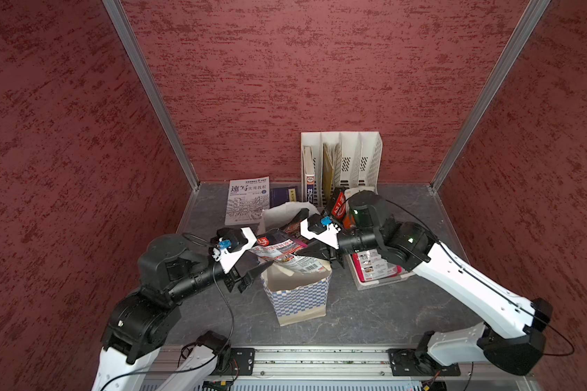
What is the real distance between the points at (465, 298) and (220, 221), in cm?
92.3
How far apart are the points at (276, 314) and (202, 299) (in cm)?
31.3
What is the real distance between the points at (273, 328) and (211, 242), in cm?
46.4
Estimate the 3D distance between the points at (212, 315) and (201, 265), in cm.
47.8
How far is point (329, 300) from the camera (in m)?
0.875
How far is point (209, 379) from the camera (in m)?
0.736
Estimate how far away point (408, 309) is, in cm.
86.2
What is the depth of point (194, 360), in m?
0.601
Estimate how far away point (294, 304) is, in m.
0.705
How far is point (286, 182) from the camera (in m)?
1.272
